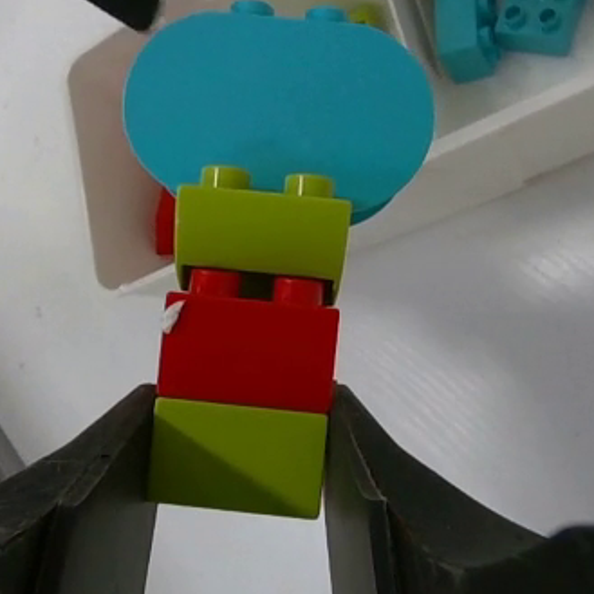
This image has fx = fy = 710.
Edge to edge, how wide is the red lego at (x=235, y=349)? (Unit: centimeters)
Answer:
It's about 1.9 centimeters across.
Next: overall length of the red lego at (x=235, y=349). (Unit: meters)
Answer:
I make the red lego at (x=235, y=349) about 0.030 meters.
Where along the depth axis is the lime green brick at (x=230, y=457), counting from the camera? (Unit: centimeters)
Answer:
The camera is 12.6 centimeters from the lime green brick at (x=230, y=457).
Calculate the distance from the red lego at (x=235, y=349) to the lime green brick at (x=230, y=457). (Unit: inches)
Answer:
About 0.8 inches, straight-line.
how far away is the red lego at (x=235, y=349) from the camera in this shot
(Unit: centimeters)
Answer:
Approximately 12.6 centimeters.
